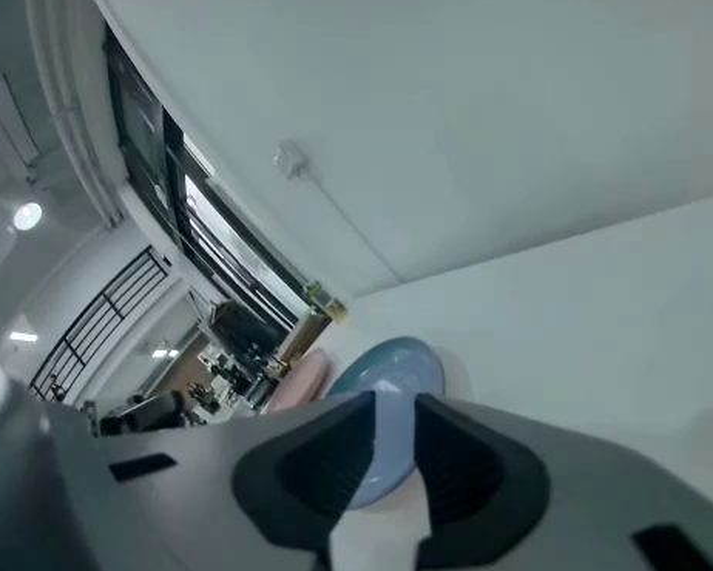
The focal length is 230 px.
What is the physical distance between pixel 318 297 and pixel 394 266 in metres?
0.297

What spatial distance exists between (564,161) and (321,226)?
69.1 centimetres

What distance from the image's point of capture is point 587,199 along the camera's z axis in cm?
29.0

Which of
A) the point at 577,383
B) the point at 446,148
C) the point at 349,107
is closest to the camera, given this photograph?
the point at 577,383

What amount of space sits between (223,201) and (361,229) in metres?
1.595

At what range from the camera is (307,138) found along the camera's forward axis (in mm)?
563

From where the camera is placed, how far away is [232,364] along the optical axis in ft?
14.623

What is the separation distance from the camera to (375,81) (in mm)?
373

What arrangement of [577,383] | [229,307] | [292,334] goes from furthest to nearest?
[229,307], [292,334], [577,383]

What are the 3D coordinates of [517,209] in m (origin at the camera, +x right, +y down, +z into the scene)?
(0.326, -0.158, 0.392)

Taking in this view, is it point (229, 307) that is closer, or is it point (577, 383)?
point (577, 383)

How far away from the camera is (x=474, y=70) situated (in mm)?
270

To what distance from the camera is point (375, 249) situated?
28.29 inches

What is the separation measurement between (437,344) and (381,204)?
386 mm

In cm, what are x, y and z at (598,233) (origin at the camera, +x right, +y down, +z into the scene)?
(35.7, -7.7, 23.3)

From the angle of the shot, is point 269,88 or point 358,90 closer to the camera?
point 358,90

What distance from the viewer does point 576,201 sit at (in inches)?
12.05

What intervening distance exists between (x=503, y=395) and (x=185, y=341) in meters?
6.032

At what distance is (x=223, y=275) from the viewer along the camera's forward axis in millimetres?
3092

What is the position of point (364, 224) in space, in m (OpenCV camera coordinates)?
(0.023, -0.179, 0.674)

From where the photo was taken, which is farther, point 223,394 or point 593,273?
point 223,394

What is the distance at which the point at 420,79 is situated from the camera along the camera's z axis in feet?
1.081

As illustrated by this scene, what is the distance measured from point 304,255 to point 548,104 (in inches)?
34.53
